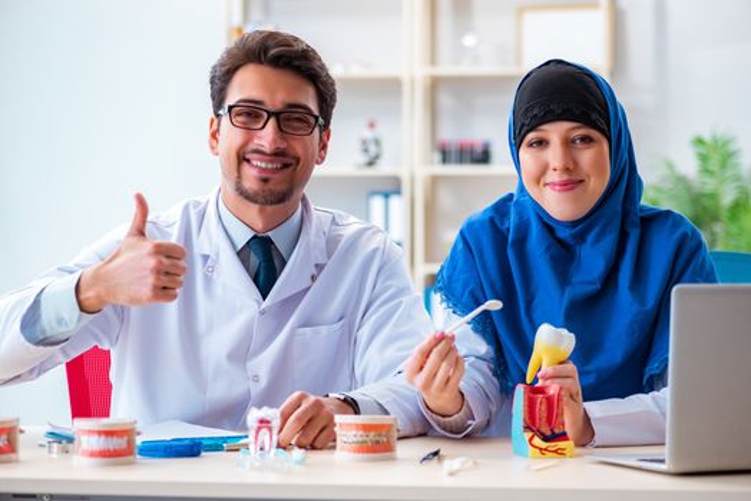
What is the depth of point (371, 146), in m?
5.05
